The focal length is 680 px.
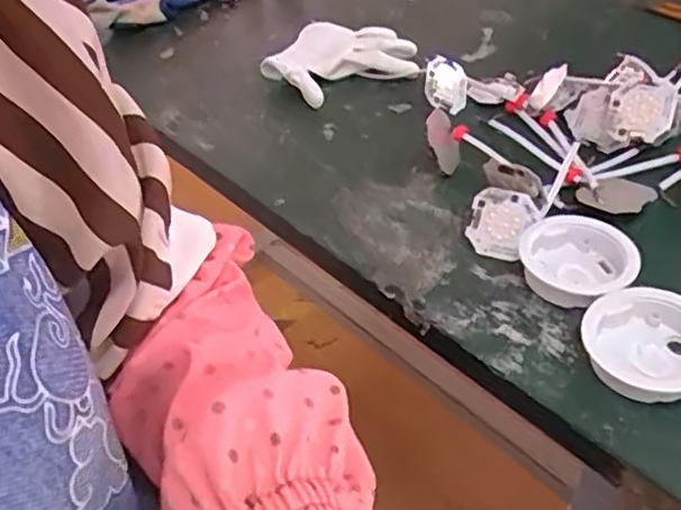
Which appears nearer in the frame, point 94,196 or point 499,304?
point 94,196

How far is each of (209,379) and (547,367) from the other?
0.21 meters

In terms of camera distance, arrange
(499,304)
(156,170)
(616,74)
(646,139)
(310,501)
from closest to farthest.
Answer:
(310,501) < (156,170) < (499,304) < (646,139) < (616,74)

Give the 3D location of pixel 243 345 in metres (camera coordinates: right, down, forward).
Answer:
(-0.043, 0.040, 0.300)

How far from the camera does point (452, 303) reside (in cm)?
44.6

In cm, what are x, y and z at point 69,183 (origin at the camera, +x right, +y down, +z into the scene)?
(-9.8, -2.6, 24.7)

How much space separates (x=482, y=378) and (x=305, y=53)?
15.45 inches

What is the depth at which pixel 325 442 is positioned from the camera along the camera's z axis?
0.802 ft

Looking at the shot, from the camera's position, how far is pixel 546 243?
1.539ft

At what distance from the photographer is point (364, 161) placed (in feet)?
1.90

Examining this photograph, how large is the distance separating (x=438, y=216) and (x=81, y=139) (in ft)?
1.05

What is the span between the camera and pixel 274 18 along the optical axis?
84.2 centimetres

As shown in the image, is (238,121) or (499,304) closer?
(499,304)

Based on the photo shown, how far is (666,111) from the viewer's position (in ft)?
1.70

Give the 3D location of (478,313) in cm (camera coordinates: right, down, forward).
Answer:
(8.8, 3.8, 43.8)

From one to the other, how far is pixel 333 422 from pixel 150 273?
10.9cm

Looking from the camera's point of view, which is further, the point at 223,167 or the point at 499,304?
the point at 223,167

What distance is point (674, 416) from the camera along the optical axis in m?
0.37

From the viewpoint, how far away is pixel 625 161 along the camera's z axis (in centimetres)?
54.3

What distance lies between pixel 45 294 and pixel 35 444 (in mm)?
49

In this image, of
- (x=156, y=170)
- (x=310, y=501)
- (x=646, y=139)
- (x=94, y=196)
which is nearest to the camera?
(x=310, y=501)

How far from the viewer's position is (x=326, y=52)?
66.5 cm

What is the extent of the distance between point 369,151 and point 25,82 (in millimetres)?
385
